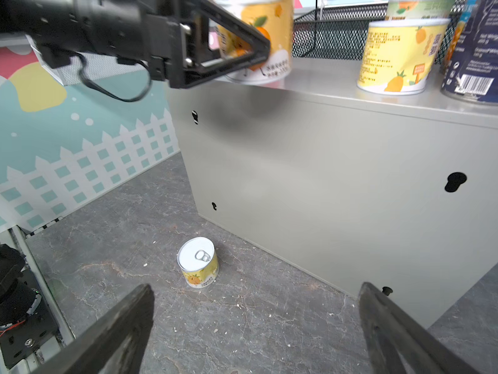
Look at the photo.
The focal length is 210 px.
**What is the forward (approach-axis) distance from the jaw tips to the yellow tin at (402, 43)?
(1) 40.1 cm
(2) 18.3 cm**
(2) 18.3 cm

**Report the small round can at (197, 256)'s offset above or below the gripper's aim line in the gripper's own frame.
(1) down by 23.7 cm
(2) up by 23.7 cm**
(1) down by 23.7 cm

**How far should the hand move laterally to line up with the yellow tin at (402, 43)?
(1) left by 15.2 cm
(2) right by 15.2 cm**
(2) right by 15.2 cm

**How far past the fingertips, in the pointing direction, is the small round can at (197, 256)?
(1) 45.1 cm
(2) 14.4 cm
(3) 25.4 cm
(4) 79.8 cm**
(3) 25.4 cm

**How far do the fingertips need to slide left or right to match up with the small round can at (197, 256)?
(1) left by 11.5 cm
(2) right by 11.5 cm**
(1) left by 11.5 cm

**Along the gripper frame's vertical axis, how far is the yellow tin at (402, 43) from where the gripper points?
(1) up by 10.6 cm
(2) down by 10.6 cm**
(1) up by 10.6 cm

